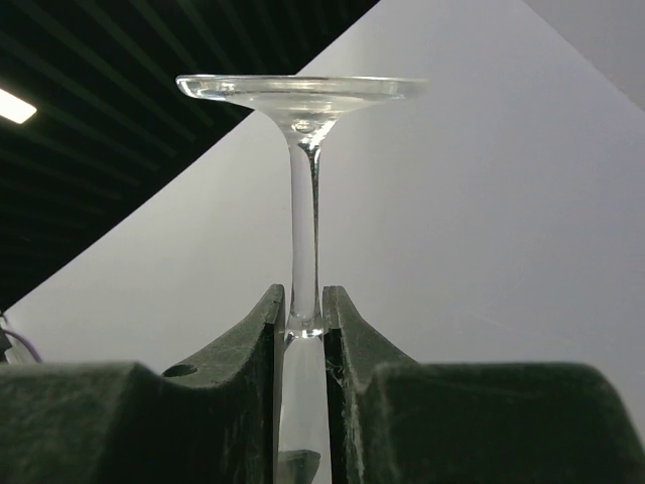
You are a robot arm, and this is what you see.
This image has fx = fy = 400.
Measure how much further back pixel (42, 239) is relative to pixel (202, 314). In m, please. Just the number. 1.70
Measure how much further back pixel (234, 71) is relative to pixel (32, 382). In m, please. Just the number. 2.20
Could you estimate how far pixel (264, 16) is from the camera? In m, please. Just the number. 2.07
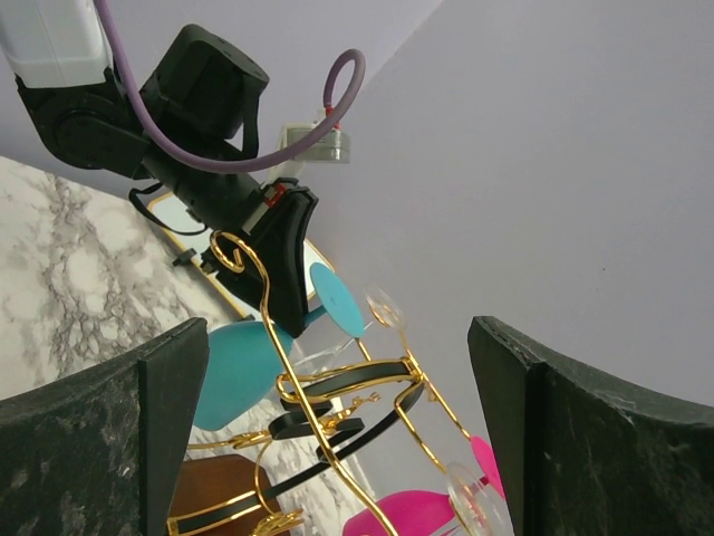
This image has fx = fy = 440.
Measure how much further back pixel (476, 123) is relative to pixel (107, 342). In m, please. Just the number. 0.24
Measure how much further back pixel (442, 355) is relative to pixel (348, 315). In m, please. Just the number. 0.34
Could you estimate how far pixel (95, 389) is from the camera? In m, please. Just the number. 0.09
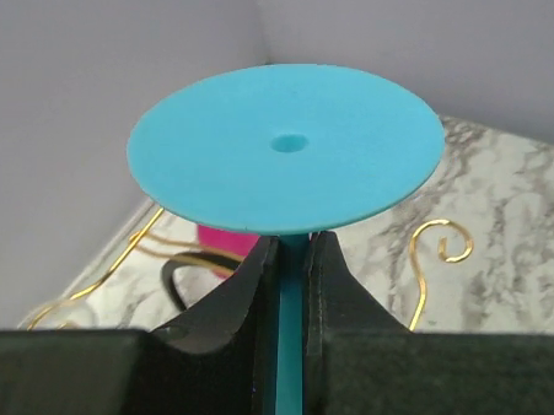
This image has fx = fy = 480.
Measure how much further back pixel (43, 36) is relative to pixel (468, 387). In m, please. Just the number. 0.53
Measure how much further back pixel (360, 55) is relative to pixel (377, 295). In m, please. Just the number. 0.25
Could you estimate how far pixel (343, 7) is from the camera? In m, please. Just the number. 0.85
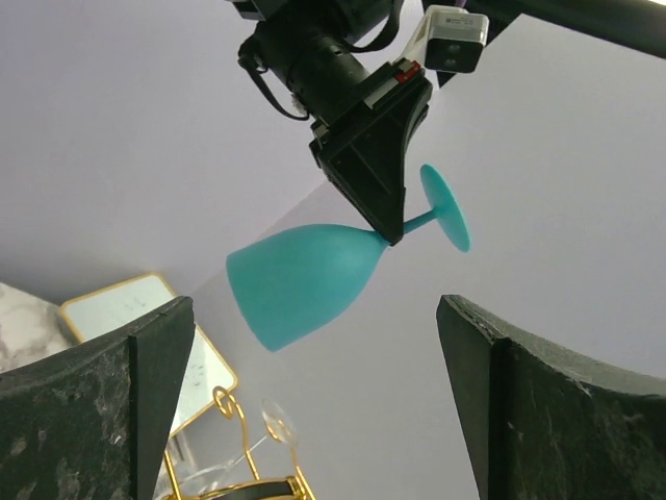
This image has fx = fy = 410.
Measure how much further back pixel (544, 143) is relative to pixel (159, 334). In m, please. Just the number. 0.69
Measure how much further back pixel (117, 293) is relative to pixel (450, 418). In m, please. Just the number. 0.12
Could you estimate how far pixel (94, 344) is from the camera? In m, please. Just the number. 0.10
